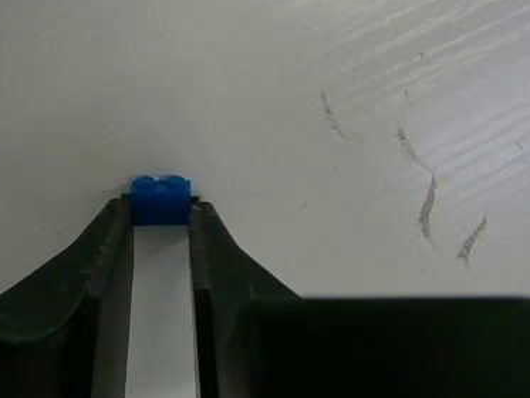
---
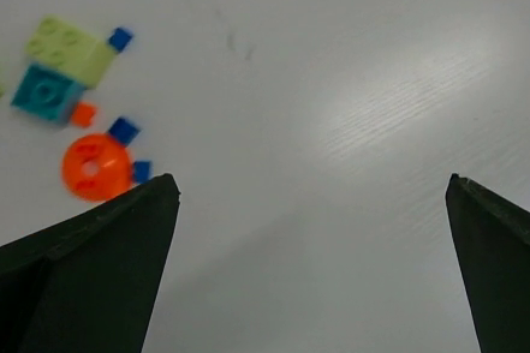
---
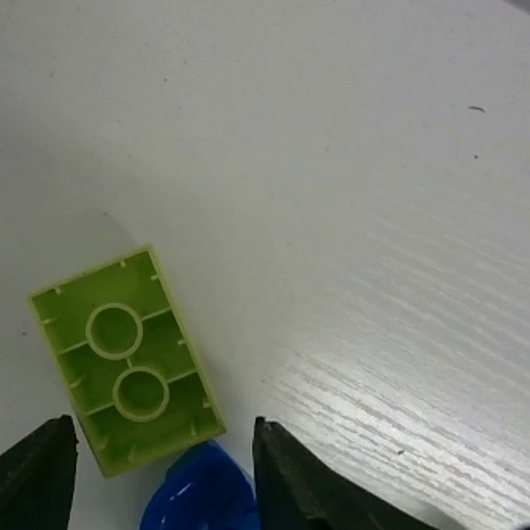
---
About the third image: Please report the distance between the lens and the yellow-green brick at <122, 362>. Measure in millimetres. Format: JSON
{"value_mm": 147}
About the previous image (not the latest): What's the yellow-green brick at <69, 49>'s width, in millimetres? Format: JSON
{"value_mm": 32}
